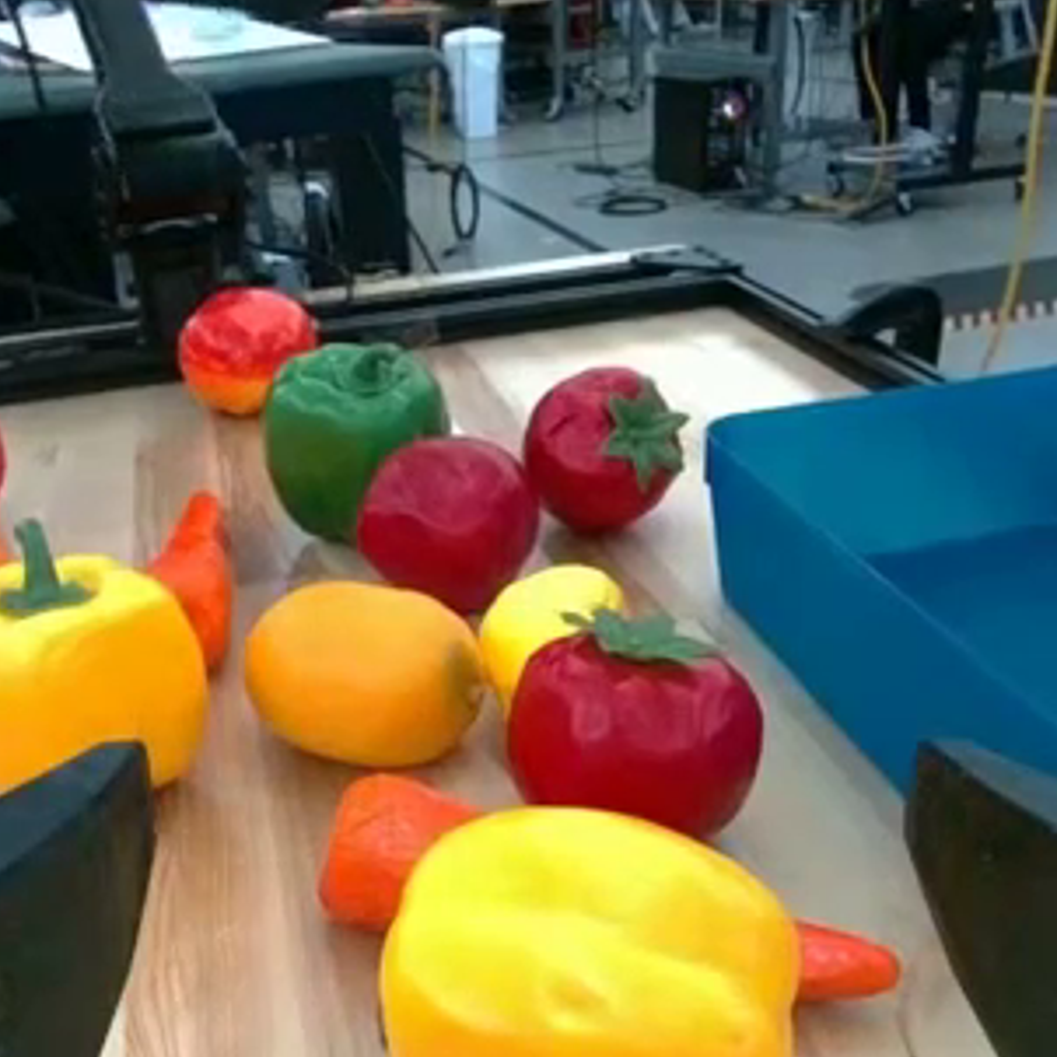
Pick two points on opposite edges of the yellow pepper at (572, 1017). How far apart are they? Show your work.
True span ≈ 7.7 cm
Edges: (384, 1006), (793, 1030)
Apparent span = sqrt((793 - 384)^2 + (1030 - 1006)^2) = 410 px
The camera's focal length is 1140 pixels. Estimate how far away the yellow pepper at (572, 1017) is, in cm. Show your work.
Depth = focal length * true span / apparent span = 1140 * 7.7 / 410 = 21.4 cm
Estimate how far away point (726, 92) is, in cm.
424.2
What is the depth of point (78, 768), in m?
0.099
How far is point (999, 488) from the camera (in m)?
0.465
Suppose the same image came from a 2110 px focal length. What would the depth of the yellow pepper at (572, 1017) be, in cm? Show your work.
Depth = focal length * true span / apparent span = 2110 * 7.7 / 410 = 39.6 cm
